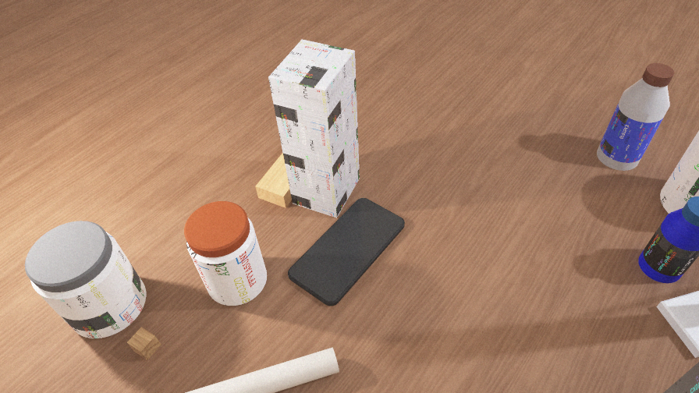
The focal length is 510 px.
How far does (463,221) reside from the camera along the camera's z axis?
2.112 ft

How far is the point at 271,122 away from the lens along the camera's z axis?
0.79 metres

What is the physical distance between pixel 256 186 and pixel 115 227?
0.619ft

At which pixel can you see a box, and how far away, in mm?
(318, 124), 542 mm

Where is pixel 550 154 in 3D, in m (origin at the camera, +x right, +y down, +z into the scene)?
(0.283, -0.060, 0.717)

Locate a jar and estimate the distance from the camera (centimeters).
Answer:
(86, 278), 48.7 centimeters

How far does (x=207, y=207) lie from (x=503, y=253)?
0.35 metres

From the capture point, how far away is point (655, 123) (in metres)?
0.63

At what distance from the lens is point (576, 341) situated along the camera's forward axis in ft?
1.75

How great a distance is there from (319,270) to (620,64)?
628 millimetres

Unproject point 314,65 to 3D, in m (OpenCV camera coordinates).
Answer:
(-0.036, -0.136, 0.531)

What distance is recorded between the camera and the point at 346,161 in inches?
24.73

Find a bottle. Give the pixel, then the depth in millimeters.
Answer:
(636, 118), 628 millimeters

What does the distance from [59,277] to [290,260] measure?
243 mm

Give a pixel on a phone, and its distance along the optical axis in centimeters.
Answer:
[345,251], 61.1 centimeters

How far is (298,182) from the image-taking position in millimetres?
634

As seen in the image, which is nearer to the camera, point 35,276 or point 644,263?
point 35,276

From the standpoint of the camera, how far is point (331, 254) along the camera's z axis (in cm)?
60.9

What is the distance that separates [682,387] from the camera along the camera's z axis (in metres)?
0.30

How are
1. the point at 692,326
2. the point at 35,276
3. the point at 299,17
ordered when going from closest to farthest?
the point at 35,276
the point at 692,326
the point at 299,17

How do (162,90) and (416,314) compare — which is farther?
(162,90)
